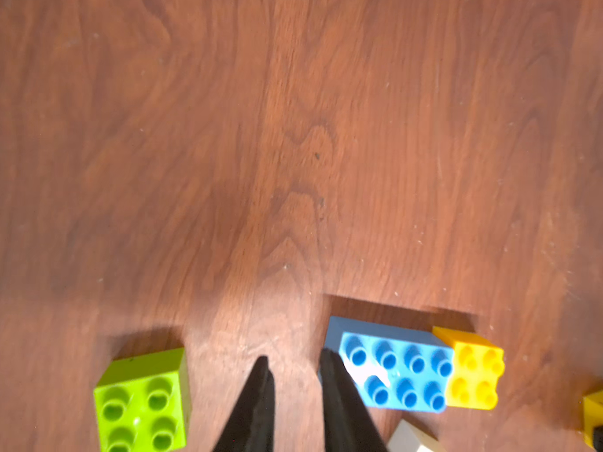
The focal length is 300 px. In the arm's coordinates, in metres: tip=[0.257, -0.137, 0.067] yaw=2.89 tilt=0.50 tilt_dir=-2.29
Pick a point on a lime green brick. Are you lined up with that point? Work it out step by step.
Lime green brick: at (141, 394)
Spot straight below the gripper: (277, 296)
Gap right in the image ≈ -0.059 m
Gap up in the image ≈ -0.025 m
Image right, in the arm's axes = (cos(yaw), sin(yaw)) = (cos(2.89), sin(2.89)) = (-0.969, 0.249)
Image up, in the arm's axes = (-sin(yaw), cos(yaw)) = (-0.249, -0.969)
Move = gap right × image right + gap up × image up = -0.059 × (-0.969, 0.249) + (-0.025) × (-0.249, -0.969) = (0.063, 0.010) m
Target = tip + move = (0.257, -0.137) + (0.063, 0.010) = (0.320, -0.127) m
Length of the move = √(0.063² + 0.010²) = 0.064 m
Lined up (within 0.02 m)? 0.064 ≥ 0.02, so no
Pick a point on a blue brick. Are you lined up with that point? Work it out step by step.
Blue brick: at (396, 361)
Spot straight below the gripper: (277, 296)
Gap right in the image ≈ 0.053 m
Gap up in the image ≈ -0.026 m
Image right, in the arm's axes = (cos(yaw), sin(yaw)) = (cos(2.89), sin(2.89)) = (-0.969, 0.249)
Image up, in the arm's axes = (-sin(yaw), cos(yaw)) = (-0.249, -0.969)
Move = gap right × image right + gap up × image up = 0.053 × (-0.969, 0.249) + (-0.026) × (-0.249, -0.969) = (-0.045, 0.038) m
Target = tip + move = (0.257, -0.137) + (-0.045, 0.038) = (0.212, -0.099) m
Length of the move = √((-0.045)² + 0.038²) = 0.059 m
Lined up (within 0.02 m)? 0.059 ≥ 0.02, so no
